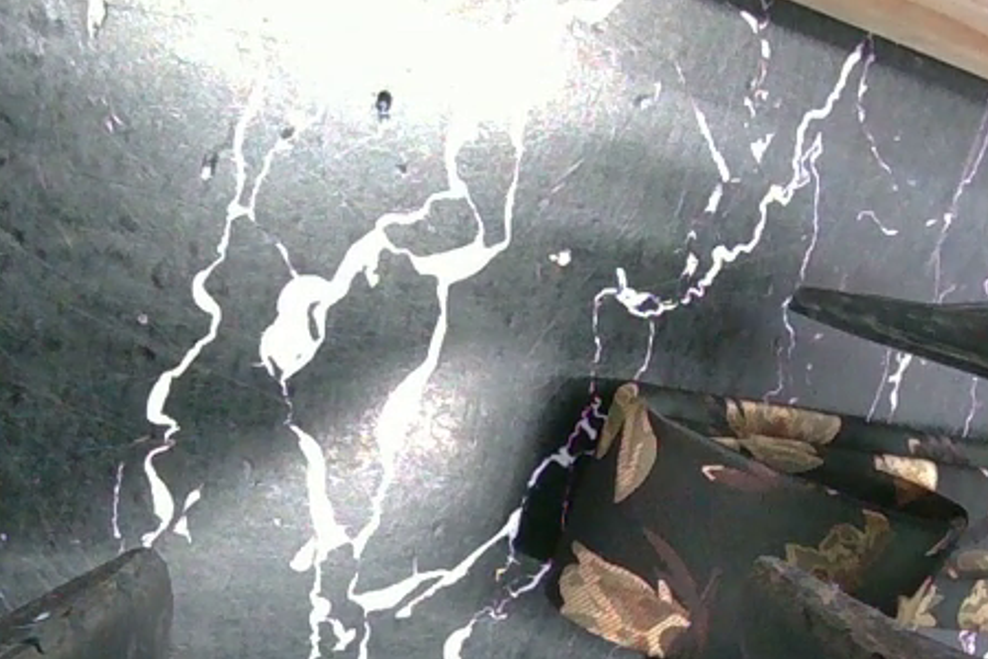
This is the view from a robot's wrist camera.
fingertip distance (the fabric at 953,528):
0.119 m
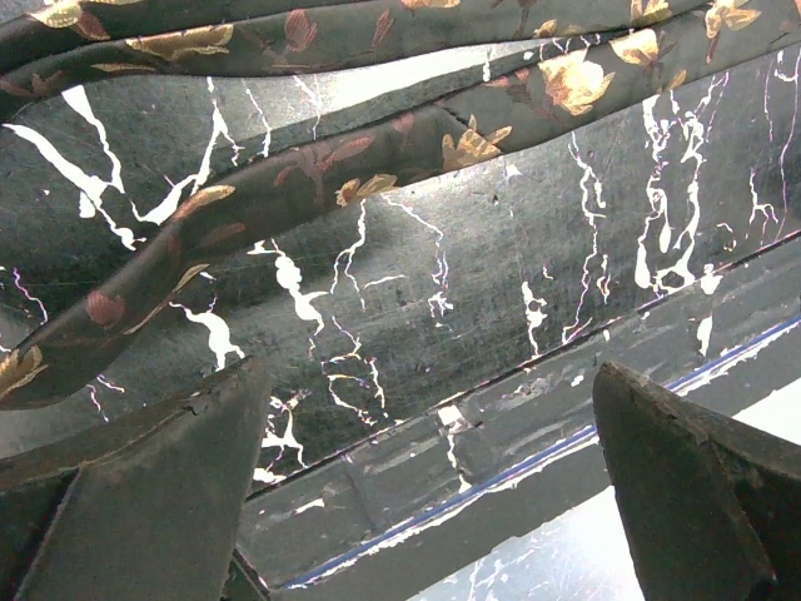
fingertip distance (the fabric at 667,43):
0.159 m
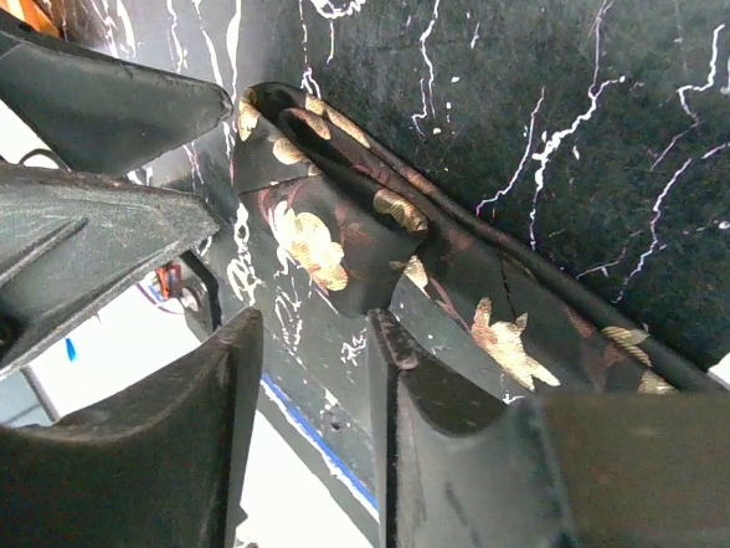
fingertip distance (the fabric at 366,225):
0.030 m
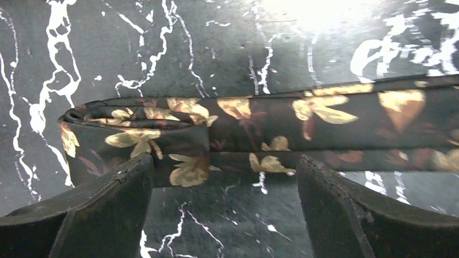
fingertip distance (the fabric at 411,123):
0.101 m
